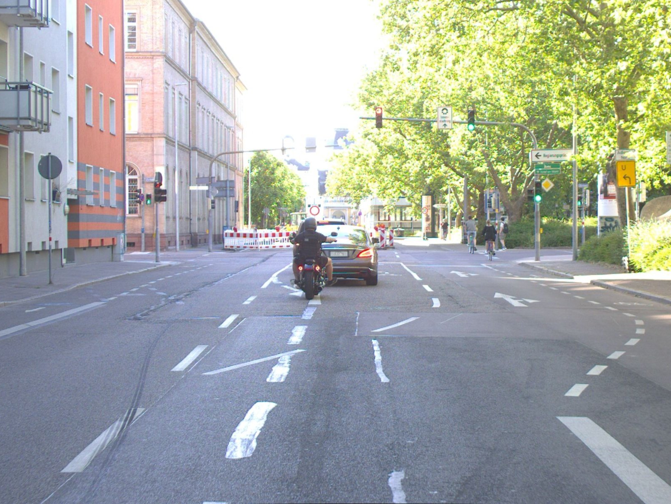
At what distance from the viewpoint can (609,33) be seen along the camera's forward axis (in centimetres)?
4315

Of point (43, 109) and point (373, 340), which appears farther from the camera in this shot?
point (43, 109)

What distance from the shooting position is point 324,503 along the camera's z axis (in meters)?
7.90

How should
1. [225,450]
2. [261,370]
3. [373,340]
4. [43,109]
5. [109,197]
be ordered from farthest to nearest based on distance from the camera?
[109,197] → [43,109] → [373,340] → [261,370] → [225,450]

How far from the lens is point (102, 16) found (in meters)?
50.6

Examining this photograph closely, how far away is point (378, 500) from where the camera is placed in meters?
8.00

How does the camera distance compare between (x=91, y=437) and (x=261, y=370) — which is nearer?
(x=91, y=437)

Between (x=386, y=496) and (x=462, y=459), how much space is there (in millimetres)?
1360

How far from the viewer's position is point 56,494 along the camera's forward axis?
817cm

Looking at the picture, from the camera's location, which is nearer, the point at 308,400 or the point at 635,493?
the point at 635,493

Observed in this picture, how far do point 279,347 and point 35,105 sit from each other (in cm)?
2008

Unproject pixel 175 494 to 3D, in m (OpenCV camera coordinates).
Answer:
(-0.90, 1.36, 8.14)

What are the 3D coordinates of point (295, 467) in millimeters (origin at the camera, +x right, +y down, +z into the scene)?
(-251, 1333, 8981)

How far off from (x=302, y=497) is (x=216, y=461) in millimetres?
1273

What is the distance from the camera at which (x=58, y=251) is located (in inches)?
1706

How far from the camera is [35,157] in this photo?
38979 mm

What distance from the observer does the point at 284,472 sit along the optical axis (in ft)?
29.0

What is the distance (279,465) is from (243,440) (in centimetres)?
108

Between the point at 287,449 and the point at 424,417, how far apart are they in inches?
72.1

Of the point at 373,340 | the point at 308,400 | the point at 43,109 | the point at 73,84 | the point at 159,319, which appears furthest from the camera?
the point at 73,84

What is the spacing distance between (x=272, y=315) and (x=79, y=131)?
2421 cm

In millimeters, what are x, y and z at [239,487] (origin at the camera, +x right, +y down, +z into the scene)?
(-557, 1361, 8379)

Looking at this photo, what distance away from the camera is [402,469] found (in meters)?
8.96
